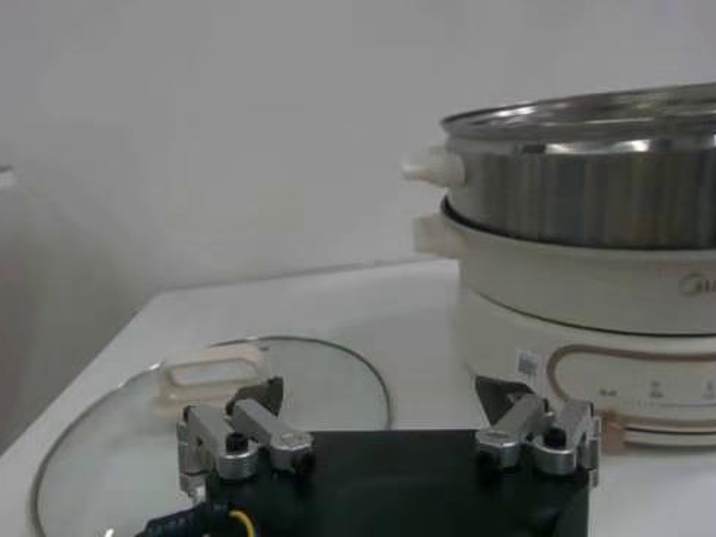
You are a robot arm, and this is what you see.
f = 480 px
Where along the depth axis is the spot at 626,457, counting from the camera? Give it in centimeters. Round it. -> Roughly 32 cm
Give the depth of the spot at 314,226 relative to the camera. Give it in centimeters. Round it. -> Roughly 71 cm
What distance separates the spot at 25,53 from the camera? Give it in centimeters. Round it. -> Roughly 63 cm
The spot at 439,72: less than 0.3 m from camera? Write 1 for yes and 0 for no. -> 0
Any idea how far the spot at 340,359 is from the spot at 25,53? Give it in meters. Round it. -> Roughly 0.59 m
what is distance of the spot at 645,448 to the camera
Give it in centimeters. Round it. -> Roughly 33 cm
